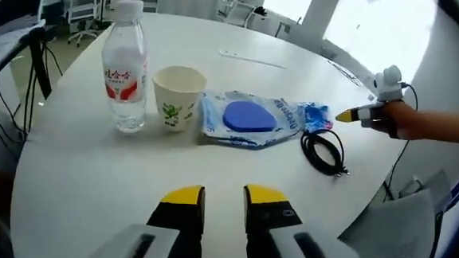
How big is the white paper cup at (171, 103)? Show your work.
Physical size ≈ 8.9 cm
Edge pixels: (164, 124), (184, 67)
Size in pixels = √((184 - 164)² + (124 - 67)²) = 60 px
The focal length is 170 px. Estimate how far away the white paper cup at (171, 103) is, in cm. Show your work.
Distance from the camera = focal length × physical size / size in pixels = 170 × 8.9 / 60 = 25.2 cm
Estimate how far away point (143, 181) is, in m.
0.18
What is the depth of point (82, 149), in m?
0.17
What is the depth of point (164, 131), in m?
0.24
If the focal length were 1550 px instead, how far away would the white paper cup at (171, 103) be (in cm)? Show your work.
Distance from the camera = focal length × physical size / size in pixels = 1550 × 8.9 / 60 = 229.9 cm
